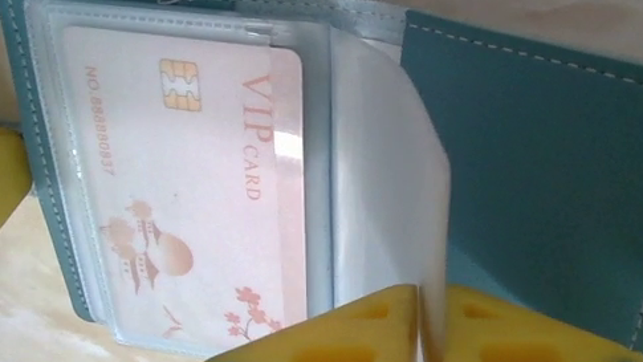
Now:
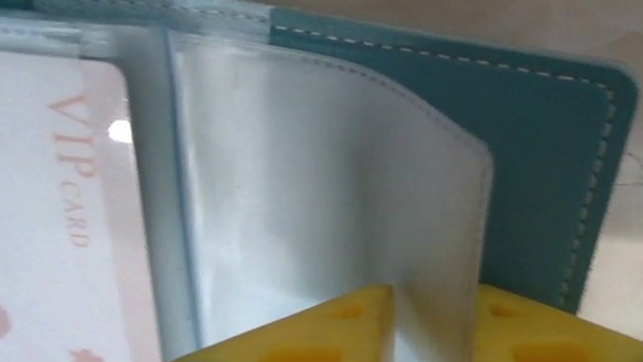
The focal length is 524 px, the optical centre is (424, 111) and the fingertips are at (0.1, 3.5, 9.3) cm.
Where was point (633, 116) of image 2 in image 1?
out of view
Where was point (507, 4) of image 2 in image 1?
[628, 20]
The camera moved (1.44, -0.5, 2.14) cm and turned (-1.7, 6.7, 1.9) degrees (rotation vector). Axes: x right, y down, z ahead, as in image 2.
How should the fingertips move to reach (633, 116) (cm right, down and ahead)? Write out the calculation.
Match in image 1: out of view, so can't triangulate
Depth ≈ 8.9 cm
Right of the camera = (x - centre x) × depth / focal length = (633 - 424) × 8.9 / 524 = 3.5 cm
Down from the camera = (y - centre y) × depth / focal length = (116 - 111) × 8.9 / 524 = 0.1 cm
Offset = (right, down, depth) - fingertips = (3.5, 0.1, 8.9) - (0.1, 3.5, 9.3) = (3.4, -3.4, -0.4) cm
Between the fingers? no
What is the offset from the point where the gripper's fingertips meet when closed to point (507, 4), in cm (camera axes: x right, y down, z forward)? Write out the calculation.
Match in image 1: (628, 20)
Lens distortion: small
Without the rotation = (628, 20) rotated by (1.7, -6.7, -1.9) degrees = (558, 2)
Shift in x = 558 - 507 = 51 px
Pixels from centre = 558 - 424 = 134 px
Depth = (focal length × move right - pixels from centre × move ahead) / shift = (524 × 1.44 - 134 × 2.14) / 51 = (754.56 - 286.76) / 51 = 467.8 / 51 = 9.2 cm
Right of the camera = (x - centre x) × depth / focal length = (507 - 424) × 9.2 / 524 = 1.5 cm
Down from the camera = (y - centre y) × depth / focal length = (4 - 111) × 9.2 / 524 = -1.9 cm
Offset = (right, down, depth) - fingertips = (1.5, -1.9, 9.2) - (0.1, 3.5, 9.3) = (1.4, -5.4, -0.1) cm
Between the fingers? no
